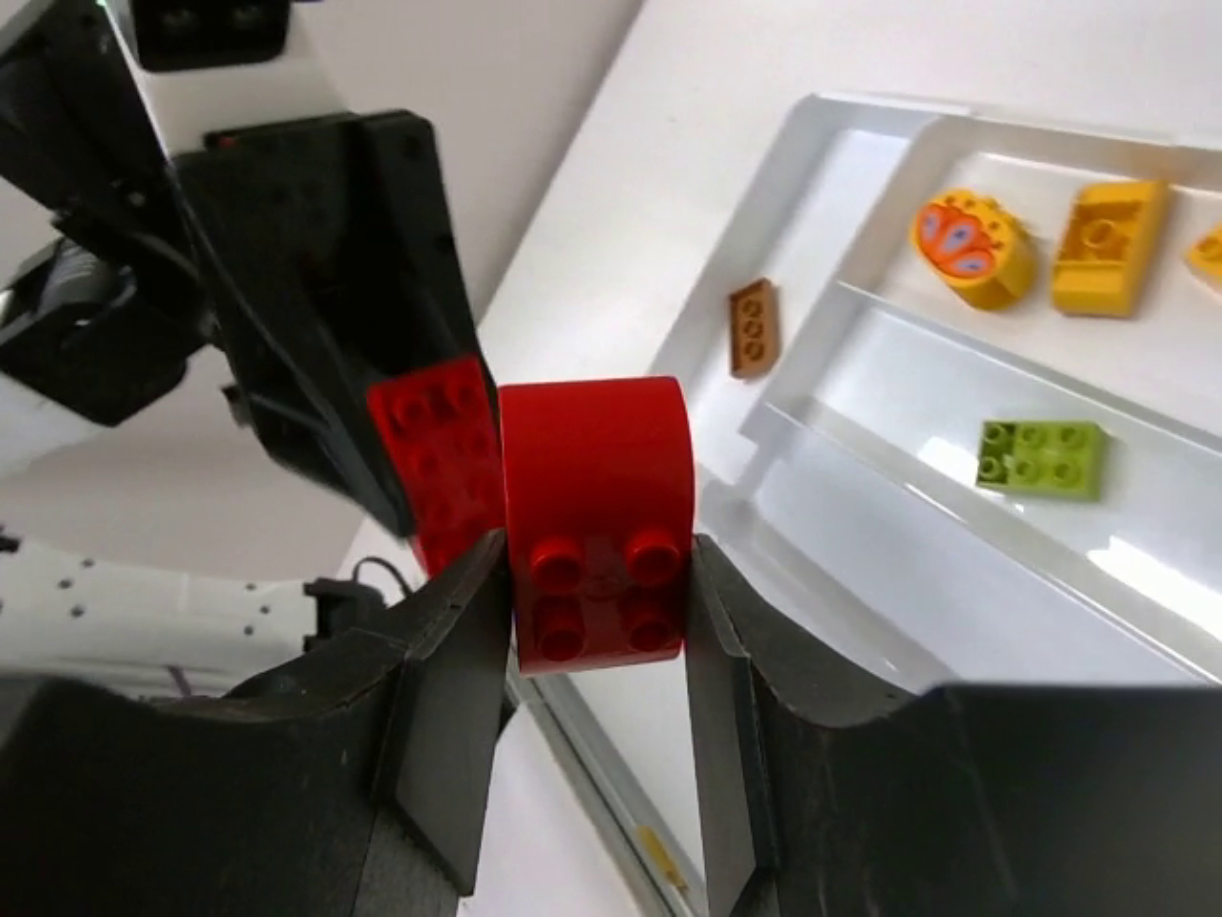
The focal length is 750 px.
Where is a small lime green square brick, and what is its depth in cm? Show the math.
Location: (1028, 457)
Edge pixels: (1038, 495), (1045, 422)
Span in the image = sqrt((1045 - 1038)**2 + (495 - 422)**2) = 73 px
True span ~ 3.3 cm
Distance from the camera = focal length * true span / span in the image = 750 * 3.3 / 73 = 33.9 cm
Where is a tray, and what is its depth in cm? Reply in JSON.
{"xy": [837, 459], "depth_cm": 42.6}
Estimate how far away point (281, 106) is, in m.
0.225
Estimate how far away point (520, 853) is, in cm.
53.0
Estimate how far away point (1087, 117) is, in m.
0.372
